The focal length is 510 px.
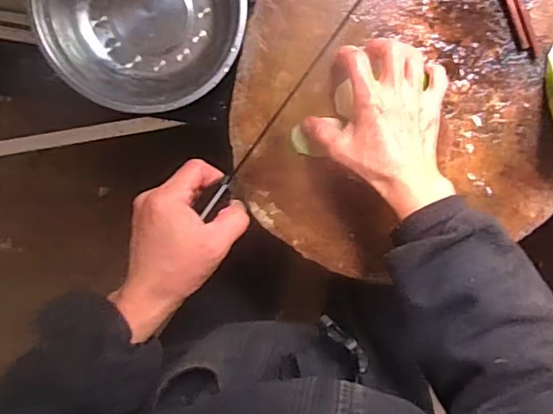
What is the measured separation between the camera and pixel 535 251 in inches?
50.74

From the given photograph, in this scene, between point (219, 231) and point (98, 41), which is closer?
point (219, 231)

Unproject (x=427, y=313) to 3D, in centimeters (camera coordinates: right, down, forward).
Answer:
(11.6, 8.0, 38.2)

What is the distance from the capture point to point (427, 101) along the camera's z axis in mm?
439

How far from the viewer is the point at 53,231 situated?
1.457 metres

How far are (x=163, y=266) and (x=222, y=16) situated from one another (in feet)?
0.959

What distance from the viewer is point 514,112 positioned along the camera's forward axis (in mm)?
489

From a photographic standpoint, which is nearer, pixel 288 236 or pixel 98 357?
pixel 98 357

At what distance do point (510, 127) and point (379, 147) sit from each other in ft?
0.540

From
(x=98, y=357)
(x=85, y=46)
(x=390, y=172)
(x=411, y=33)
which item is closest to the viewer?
(x=98, y=357)

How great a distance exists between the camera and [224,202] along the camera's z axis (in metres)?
0.404

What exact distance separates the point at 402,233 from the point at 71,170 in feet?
3.884

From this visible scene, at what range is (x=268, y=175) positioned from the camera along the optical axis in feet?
1.670

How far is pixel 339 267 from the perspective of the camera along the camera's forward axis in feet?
1.703

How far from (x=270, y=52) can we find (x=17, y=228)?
119.0cm

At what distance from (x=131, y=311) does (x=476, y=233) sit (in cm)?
26.5

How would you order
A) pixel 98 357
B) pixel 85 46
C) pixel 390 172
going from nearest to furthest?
pixel 98 357
pixel 390 172
pixel 85 46

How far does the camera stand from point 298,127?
1.623 feet

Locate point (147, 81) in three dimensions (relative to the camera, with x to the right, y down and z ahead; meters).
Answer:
(-0.139, -0.139, 0.560)

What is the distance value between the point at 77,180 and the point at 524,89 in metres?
1.213

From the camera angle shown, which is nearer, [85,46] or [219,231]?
[219,231]

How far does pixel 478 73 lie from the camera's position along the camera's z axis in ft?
1.596

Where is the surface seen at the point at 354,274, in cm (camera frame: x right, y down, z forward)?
(8.1, 6.7, 51.7)
